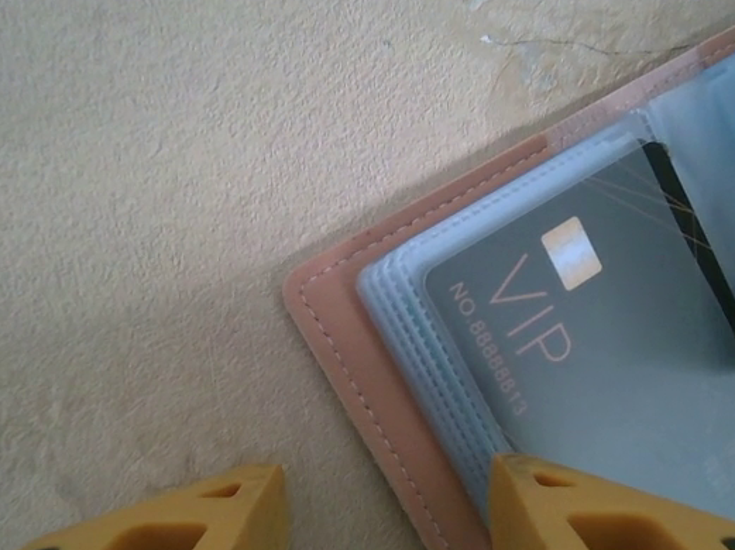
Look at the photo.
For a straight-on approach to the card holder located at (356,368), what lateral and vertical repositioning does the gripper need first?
left 5 mm and up 15 mm
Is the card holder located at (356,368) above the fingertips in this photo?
yes
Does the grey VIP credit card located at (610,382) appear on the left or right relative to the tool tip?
right
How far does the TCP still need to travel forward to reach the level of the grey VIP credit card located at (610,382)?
approx. 14 mm
